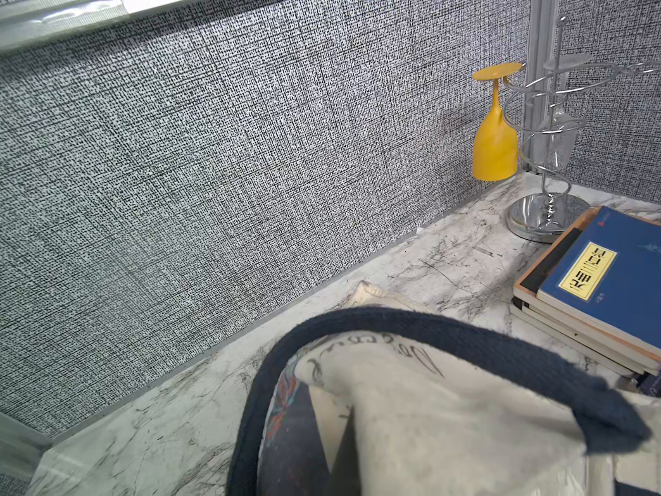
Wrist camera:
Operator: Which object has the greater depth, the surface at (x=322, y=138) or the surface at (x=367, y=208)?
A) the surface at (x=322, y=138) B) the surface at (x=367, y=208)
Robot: B) the surface at (x=367, y=208)
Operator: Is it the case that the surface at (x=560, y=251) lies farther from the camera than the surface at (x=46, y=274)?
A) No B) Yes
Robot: A) No
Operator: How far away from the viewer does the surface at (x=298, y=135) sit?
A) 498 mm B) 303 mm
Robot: A) 498 mm
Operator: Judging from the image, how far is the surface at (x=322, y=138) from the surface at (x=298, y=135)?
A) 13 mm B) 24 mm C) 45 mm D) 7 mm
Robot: C) 45 mm
